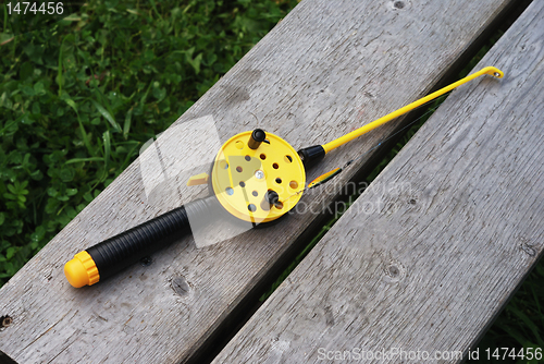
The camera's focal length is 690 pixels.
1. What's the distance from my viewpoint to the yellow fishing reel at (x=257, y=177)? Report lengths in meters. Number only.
0.552
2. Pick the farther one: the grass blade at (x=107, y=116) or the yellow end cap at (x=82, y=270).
grass blade
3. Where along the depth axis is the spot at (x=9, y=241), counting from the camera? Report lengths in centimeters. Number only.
76.1
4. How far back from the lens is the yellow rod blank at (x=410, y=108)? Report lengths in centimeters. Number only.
60.4
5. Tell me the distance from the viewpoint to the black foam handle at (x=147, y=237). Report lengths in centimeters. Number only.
53.0
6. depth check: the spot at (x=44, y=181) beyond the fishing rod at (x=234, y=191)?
yes
